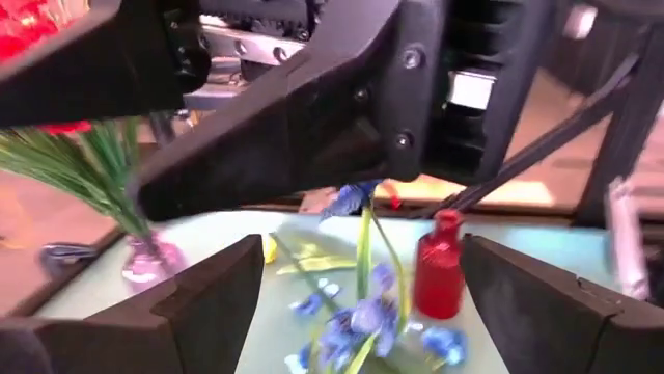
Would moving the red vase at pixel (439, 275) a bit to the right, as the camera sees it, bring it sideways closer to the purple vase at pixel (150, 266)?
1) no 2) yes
1) no
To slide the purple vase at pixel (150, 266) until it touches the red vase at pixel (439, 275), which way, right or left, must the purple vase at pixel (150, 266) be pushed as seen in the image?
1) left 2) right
2) right
